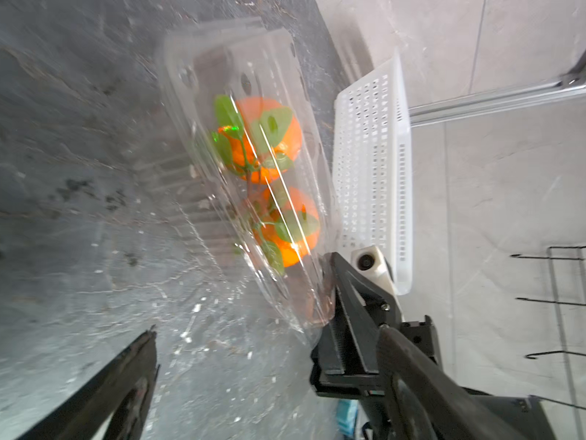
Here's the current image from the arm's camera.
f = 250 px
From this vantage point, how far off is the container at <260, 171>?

15.0 cm.

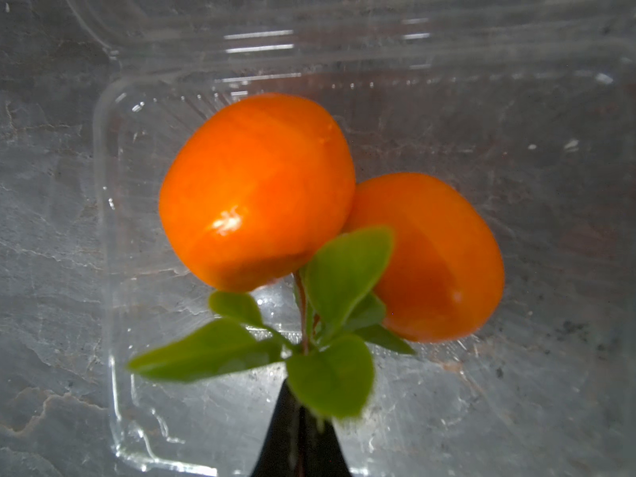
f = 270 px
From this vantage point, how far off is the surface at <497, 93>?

12.6 cm.

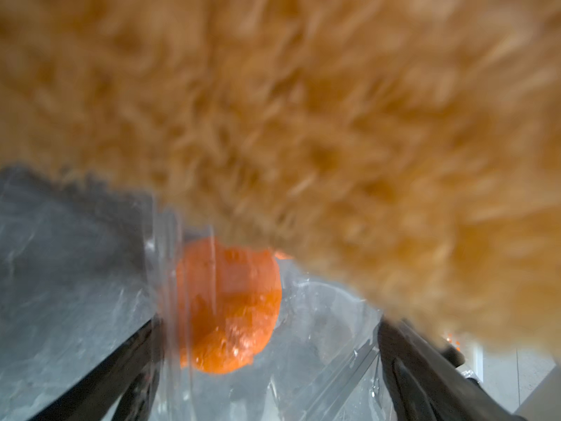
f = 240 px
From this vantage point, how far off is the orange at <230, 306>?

11.2 cm.

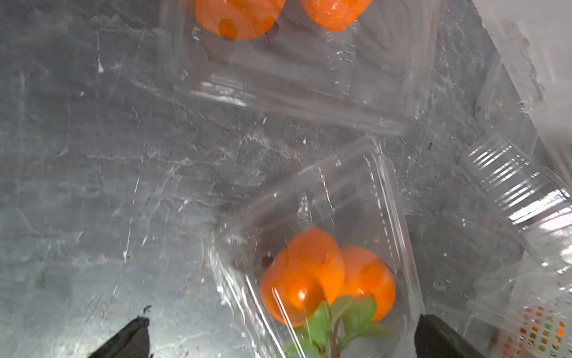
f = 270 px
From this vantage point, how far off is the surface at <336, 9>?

18.8 cm.

